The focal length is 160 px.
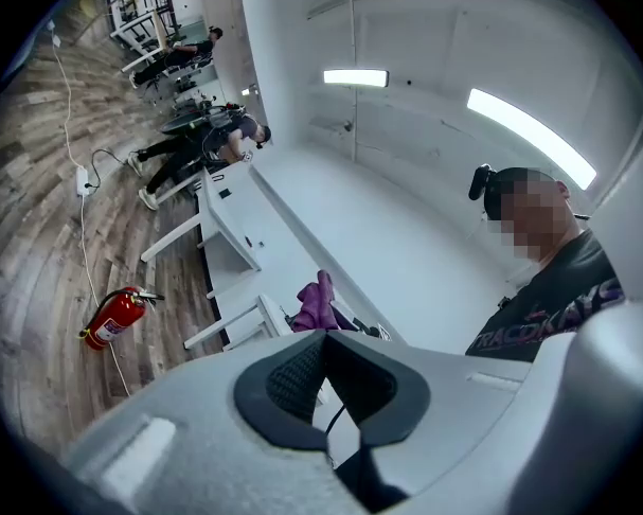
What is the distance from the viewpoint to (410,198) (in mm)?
2010

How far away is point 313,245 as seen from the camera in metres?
1.914

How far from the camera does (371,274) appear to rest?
4.940ft

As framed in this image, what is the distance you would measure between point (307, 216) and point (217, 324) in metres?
1.512

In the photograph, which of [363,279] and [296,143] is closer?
[363,279]

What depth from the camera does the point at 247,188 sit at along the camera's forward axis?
270.3 cm

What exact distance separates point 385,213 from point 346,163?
4.415 feet

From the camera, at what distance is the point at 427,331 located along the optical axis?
3.882 ft

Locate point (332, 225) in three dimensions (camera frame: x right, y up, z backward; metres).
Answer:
(0.125, 0.382, -1.865)

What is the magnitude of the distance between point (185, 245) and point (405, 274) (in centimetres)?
257.8

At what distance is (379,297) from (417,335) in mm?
475

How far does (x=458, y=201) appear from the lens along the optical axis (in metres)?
1.501

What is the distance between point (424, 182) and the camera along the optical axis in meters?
1.775

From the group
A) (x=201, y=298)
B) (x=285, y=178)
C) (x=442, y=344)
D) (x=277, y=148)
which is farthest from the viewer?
(x=277, y=148)

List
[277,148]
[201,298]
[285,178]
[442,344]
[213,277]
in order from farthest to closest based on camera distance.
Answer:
[277,148] → [285,178] → [213,277] → [201,298] → [442,344]

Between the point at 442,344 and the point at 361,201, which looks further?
the point at 361,201

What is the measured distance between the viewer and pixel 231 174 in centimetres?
309.2

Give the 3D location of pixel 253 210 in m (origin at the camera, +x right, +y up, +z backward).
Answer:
(-1.064, 0.737, -2.354)

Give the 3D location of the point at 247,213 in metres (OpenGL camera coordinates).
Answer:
(-1.156, 0.682, -2.326)

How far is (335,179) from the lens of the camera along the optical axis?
2348mm

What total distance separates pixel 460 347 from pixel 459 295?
50.5cm

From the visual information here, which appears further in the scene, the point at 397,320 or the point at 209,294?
the point at 209,294

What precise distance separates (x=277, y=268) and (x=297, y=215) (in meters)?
0.721
